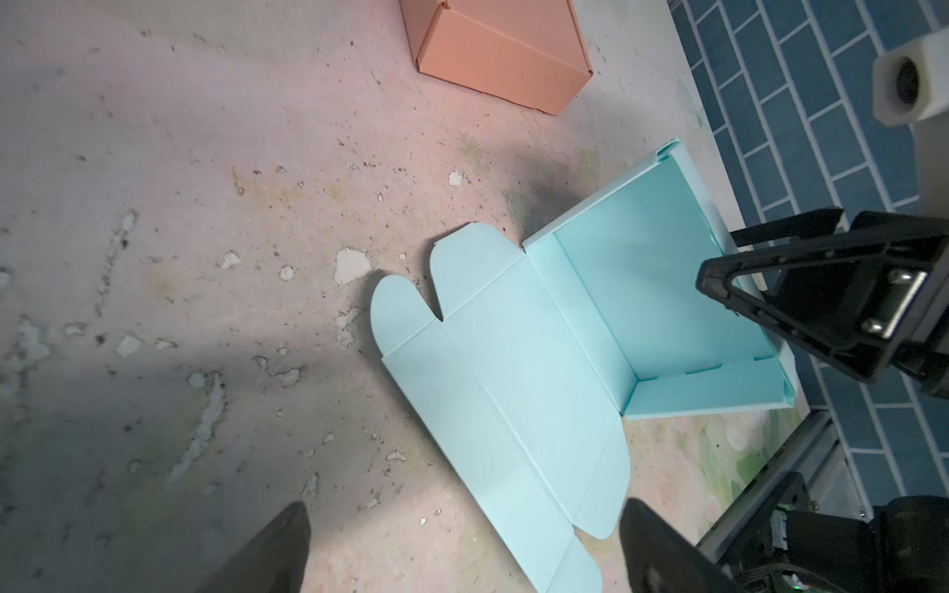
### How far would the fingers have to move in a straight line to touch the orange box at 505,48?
277 mm.

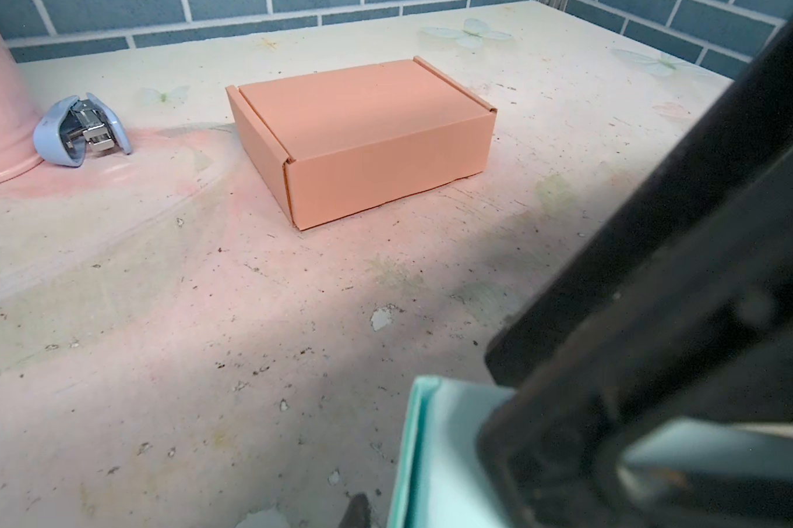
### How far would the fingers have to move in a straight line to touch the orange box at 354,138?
190 mm.

